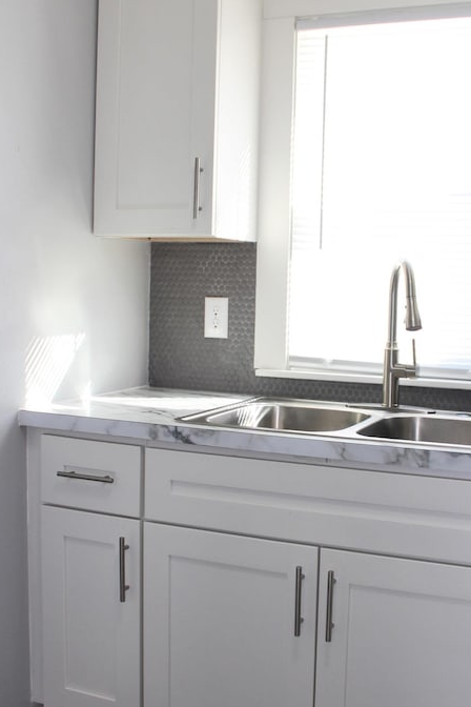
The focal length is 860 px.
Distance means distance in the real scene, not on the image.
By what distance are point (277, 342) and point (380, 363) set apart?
0.33m

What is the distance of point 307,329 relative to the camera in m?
2.62

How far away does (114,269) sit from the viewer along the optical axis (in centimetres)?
266

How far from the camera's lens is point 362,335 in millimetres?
2541

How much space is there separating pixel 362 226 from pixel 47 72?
0.97m

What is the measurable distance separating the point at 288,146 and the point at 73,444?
109cm

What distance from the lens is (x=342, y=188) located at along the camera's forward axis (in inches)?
100.0

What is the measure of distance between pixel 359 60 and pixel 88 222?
91 cm

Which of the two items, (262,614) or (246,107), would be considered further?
(246,107)

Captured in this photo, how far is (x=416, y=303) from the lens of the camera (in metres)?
2.32

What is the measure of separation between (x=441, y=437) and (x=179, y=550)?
77 centimetres

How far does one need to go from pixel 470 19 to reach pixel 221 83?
71cm

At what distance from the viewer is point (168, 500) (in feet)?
6.93

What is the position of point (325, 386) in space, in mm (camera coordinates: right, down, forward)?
(271, 100, 2589)

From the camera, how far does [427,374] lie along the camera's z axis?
8.06ft

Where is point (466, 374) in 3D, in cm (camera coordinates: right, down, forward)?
(65, 6, 242)

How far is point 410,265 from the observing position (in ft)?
7.60

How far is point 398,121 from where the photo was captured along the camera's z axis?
2448mm

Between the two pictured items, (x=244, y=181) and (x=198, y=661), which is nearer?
(x=198, y=661)

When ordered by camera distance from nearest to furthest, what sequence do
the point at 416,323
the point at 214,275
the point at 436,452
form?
the point at 436,452 → the point at 416,323 → the point at 214,275

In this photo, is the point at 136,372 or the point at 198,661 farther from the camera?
the point at 136,372

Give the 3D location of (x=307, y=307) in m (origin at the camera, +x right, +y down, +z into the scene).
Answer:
(0.22, -0.14, 2.62)

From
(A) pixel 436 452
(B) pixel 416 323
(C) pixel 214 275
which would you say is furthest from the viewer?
(C) pixel 214 275
